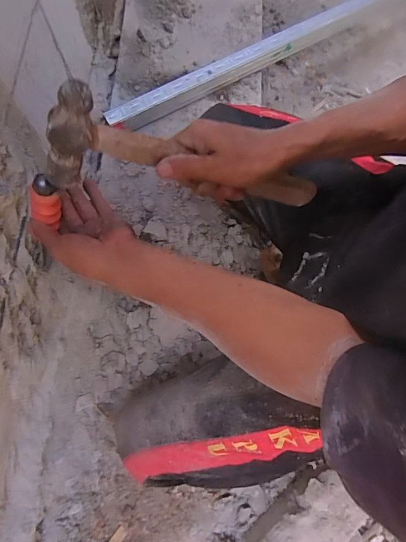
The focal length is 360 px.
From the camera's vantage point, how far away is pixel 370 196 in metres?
0.46

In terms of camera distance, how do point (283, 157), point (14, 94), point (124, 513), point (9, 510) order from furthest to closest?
point (124, 513), point (9, 510), point (14, 94), point (283, 157)

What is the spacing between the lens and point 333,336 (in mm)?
310

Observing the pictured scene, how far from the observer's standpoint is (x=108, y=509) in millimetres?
570

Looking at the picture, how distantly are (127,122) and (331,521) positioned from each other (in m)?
0.75

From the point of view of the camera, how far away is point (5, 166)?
1.365 ft

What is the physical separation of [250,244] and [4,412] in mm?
442

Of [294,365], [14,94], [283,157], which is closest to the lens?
[294,365]

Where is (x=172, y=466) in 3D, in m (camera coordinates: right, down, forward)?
(-0.041, 0.257, 0.475)

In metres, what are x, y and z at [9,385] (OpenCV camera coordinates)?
(-0.256, 0.152, 0.477)

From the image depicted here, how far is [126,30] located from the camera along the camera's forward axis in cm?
73.2

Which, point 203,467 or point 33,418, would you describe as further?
point 33,418

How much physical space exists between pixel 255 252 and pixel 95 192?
288 mm

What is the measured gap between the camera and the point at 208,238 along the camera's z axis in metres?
0.63

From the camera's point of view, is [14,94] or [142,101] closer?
[14,94]

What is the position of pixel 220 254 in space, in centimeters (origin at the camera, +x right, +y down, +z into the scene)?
(2.9, -2.8, 61.9)

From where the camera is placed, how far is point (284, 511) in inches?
23.06

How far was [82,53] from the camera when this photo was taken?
2.048 feet

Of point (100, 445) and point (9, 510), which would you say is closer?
point (9, 510)

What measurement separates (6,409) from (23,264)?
19.6 centimetres

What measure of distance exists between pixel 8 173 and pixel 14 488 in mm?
423

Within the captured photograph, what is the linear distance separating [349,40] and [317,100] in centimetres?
20.9

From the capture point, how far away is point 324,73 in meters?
0.90
